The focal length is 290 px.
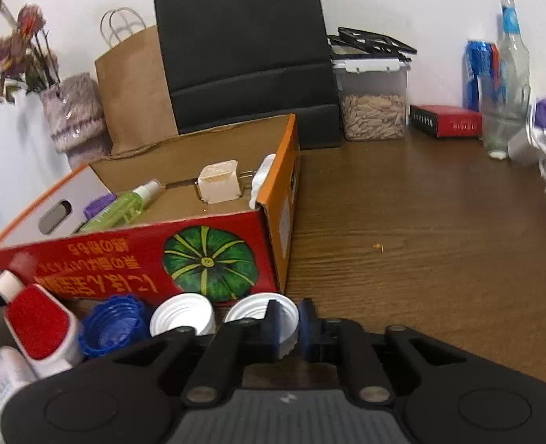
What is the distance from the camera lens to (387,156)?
0.35 meters

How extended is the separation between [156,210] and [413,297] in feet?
0.97

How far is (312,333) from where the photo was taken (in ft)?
0.32

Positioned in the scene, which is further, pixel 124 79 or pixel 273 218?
pixel 124 79

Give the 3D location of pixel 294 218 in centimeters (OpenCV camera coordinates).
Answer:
(1.9, -0.3, 26.7)

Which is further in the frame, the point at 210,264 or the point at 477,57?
the point at 477,57

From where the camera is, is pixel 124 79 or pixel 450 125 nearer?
pixel 450 125

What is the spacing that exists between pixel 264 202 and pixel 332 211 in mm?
132

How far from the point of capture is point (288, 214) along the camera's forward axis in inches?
8.64

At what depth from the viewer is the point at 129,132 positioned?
1.675 feet

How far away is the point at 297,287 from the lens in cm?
19.3

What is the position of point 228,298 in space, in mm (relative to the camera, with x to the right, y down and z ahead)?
(-28, 48, 181)

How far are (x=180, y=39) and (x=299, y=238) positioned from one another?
14.35 inches

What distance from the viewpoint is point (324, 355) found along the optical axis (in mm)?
90

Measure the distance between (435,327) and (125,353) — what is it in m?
0.15

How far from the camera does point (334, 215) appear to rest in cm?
25.8

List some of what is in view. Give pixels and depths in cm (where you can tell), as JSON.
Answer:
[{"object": "red lint brush", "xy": [38, 327]}, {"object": "white cap", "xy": [263, 311]}, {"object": "blue cap", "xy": [111, 331], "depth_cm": 16.1}, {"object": "seed container", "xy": [372, 111], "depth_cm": 39.4}]

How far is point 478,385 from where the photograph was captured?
0.05m
